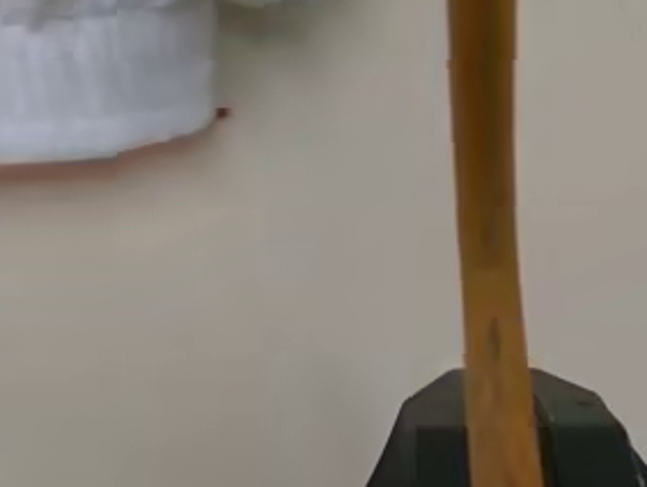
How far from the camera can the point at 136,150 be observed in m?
0.190

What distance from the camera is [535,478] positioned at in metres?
0.065

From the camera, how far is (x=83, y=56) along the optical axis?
176 mm

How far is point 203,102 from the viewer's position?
0.615 feet

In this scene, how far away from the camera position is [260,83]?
204 mm

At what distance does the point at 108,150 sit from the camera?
0.177 m

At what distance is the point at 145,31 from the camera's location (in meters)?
0.174

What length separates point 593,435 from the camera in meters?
0.070

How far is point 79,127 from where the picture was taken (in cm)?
17.5

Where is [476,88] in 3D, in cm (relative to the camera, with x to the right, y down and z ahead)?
(1.0, -1.0, 5.9)
